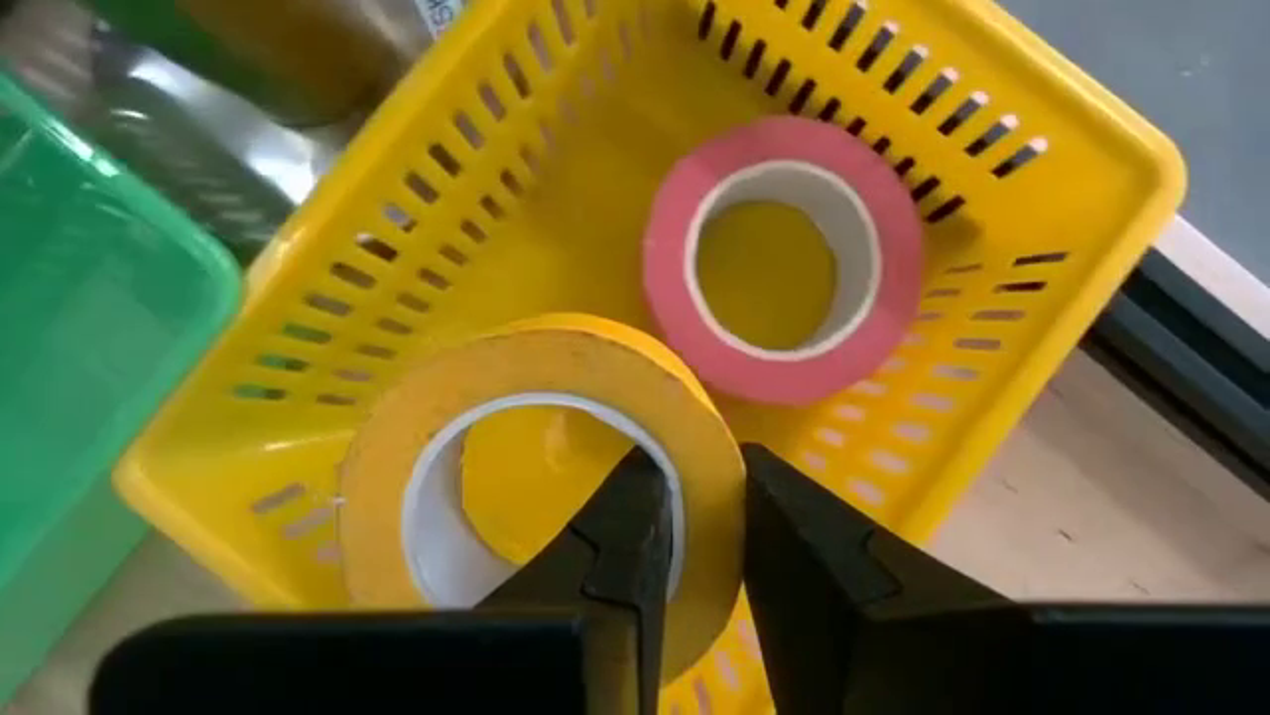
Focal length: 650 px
Input: Advising a photographer using on-camera flash on two matching objects: which risks being overexposed, the yellow tape roll at <562, 360> or the pink tape roll at <790, 161>?
Output: the yellow tape roll
Input: A shout from the camera bounces off each object. Which of the yellow tape roll at <562, 360> or the pink tape roll at <790, 161> sends its echo back quicker?
Output: the yellow tape roll
Input: If the yellow tape roll at <562, 360> is struck on the side facing away from the pink tape roll at <790, 161>, which way does it get knocked from the camera's view, left or right?
Output: right
Input: Which way would you flick the pink tape roll at <790, 161>, left or right from the camera's view, to shrink its gap to the yellow tape roll at <562, 360>?
Output: left
